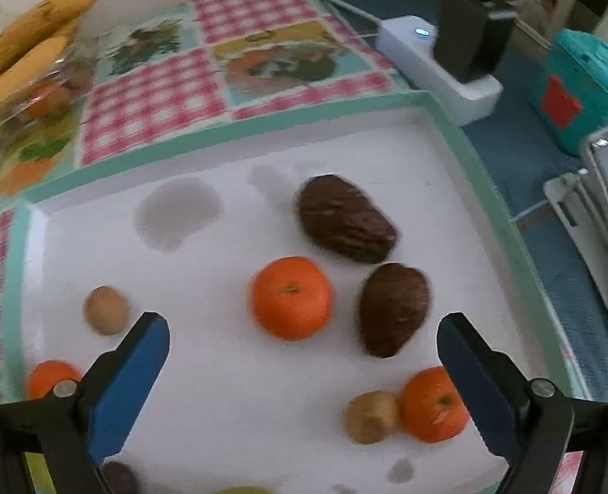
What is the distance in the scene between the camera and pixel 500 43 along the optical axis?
0.180m

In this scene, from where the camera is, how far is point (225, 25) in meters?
0.295

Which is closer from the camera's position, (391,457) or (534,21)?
(391,457)

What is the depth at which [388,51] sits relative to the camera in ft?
0.834

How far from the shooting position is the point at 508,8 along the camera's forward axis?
157 mm

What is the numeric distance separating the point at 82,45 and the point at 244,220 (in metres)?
0.238

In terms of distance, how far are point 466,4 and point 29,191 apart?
12.36 inches

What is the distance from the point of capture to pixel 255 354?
6.49 inches

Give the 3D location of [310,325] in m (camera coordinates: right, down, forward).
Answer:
(0.003, 0.034, 0.144)

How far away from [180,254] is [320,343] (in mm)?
91

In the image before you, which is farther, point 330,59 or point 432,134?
point 330,59

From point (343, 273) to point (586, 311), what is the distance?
6.50 inches

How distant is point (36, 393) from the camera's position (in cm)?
12.8

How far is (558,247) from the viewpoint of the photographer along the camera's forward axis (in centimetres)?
18.5

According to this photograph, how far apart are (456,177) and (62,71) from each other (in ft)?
1.050

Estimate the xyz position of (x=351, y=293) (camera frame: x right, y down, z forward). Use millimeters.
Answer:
(24, 24, 176)

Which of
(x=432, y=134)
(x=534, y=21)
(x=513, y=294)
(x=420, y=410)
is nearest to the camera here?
(x=420, y=410)

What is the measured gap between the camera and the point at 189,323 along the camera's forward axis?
17.1 cm

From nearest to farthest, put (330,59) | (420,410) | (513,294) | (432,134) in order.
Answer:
1. (420,410)
2. (513,294)
3. (432,134)
4. (330,59)

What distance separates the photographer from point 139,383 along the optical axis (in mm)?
84

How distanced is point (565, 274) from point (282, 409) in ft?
0.624

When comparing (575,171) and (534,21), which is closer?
(575,171)

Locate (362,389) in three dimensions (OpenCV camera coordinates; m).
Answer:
(0.028, 0.070, 0.157)
